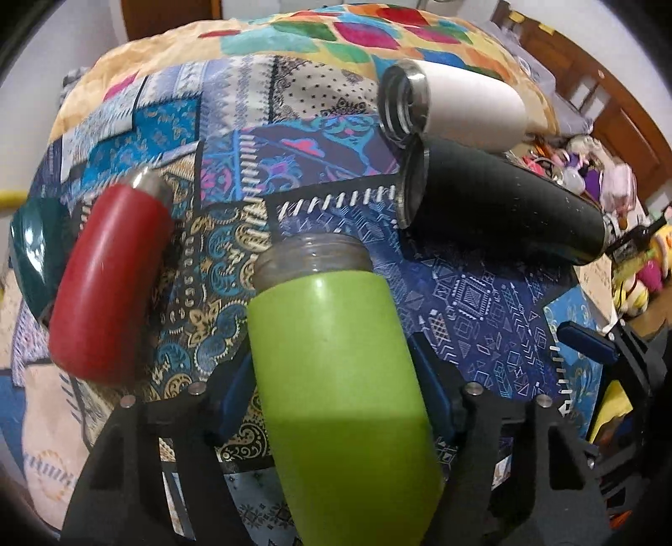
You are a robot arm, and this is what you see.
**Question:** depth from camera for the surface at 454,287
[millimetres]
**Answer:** 154

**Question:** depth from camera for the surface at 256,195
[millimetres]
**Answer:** 175

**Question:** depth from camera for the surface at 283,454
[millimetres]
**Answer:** 69

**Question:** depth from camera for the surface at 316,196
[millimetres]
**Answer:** 177

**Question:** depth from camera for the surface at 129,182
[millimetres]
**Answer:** 106

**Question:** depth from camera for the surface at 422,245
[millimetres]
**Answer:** 166

